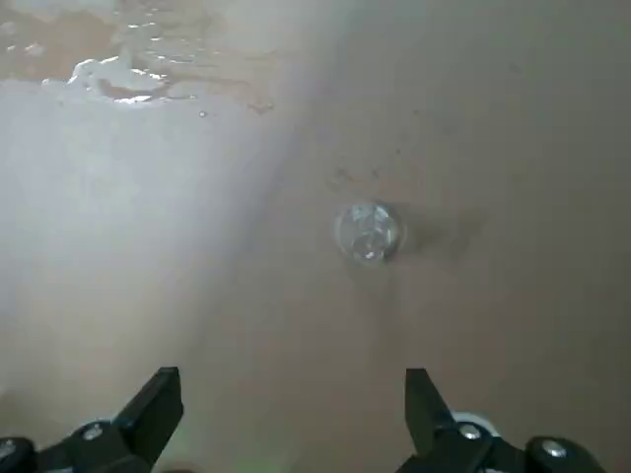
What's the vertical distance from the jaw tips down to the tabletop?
0.398 meters.

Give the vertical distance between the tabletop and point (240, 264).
0.000 meters.

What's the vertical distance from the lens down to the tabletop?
0.541 meters.

